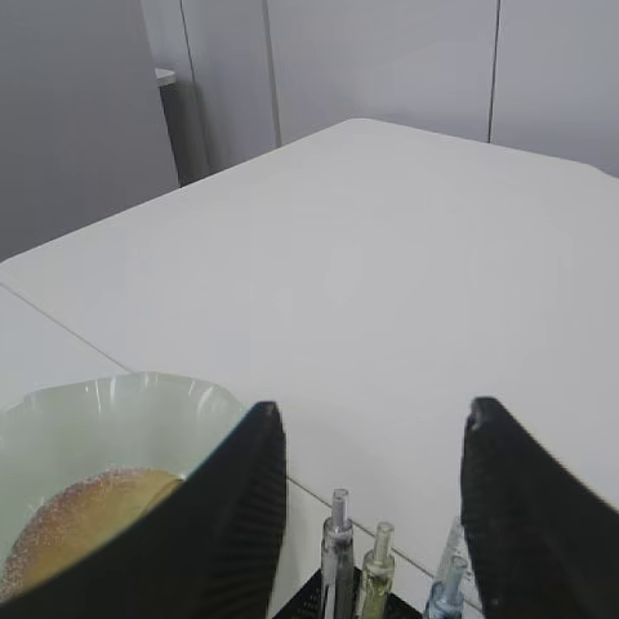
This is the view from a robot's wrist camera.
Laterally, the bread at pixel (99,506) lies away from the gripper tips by 13.3 centimetres to the left.
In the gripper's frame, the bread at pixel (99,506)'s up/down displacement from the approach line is 16.0 centimetres down.
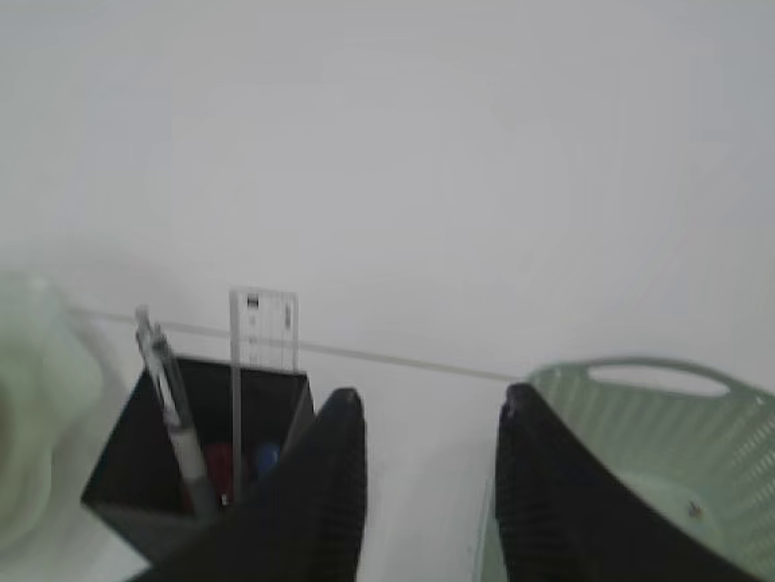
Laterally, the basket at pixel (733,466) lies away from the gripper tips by 16.2 centimetres to the right.
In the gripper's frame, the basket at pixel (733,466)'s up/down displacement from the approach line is 16.4 centimetres down.
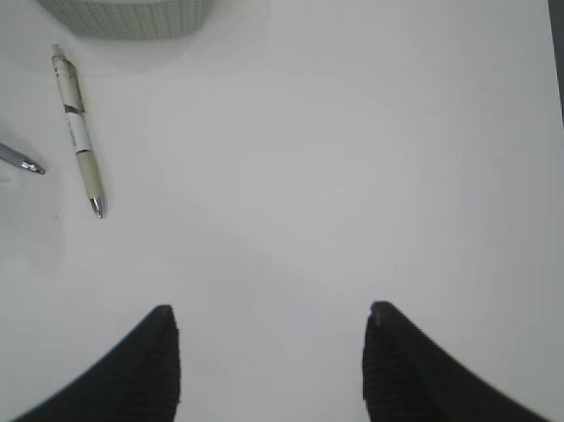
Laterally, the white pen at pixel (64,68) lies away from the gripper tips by 16.2 centimetres to the left.
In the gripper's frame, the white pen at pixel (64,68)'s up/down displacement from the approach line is 1.9 centimetres up.
